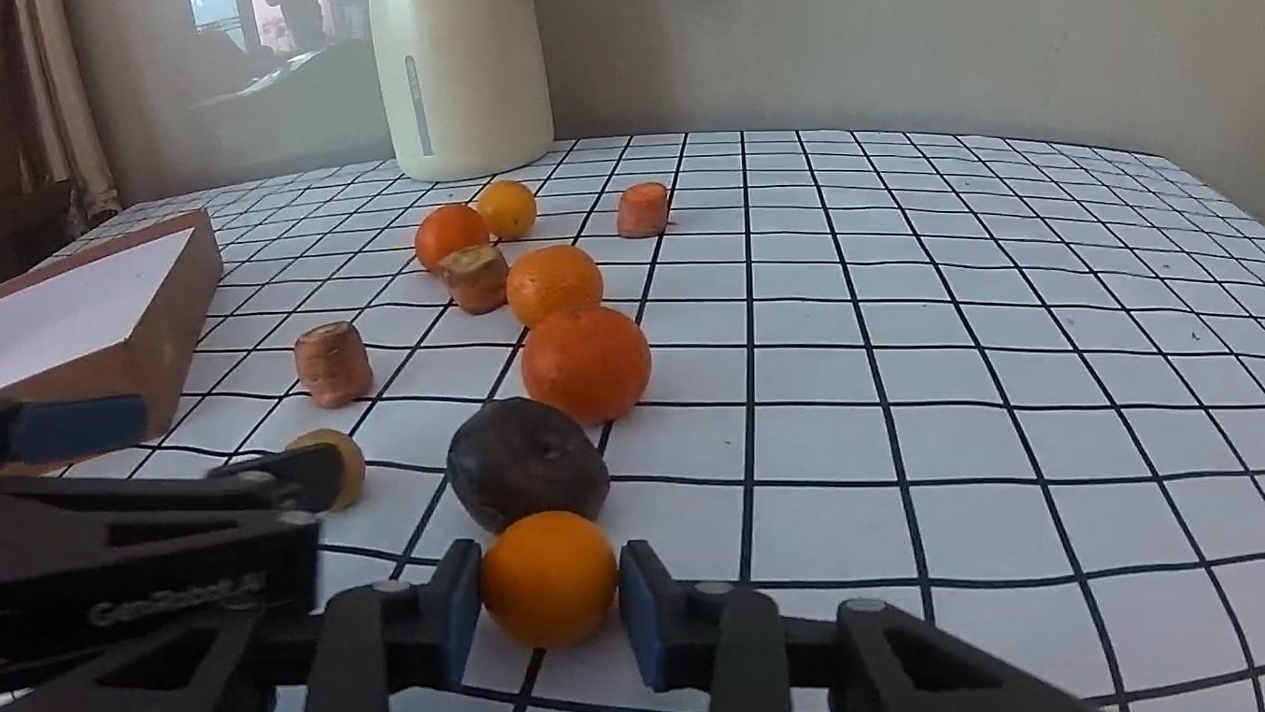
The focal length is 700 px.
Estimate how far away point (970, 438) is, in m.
0.197
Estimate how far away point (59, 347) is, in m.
0.376
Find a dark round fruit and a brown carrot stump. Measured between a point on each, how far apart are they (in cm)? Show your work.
Dark round fruit: pixel (517, 461), depth ≈ 18.2 cm
Brown carrot stump: pixel (334, 372), depth ≈ 26.1 cm
Offset across the image ≈ 7.9 cm
Depth offset = 26.1 - 18.2 = 7.9 cm
Total distance = √(offset across the image² + depth offset²) = √(7.9² + 7.9²) = 11.2 cm
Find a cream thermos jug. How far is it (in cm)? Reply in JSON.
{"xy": [454, 26], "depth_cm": 45.7}
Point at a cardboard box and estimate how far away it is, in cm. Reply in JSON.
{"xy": [111, 317], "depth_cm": 39.8}
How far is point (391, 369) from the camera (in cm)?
29.0
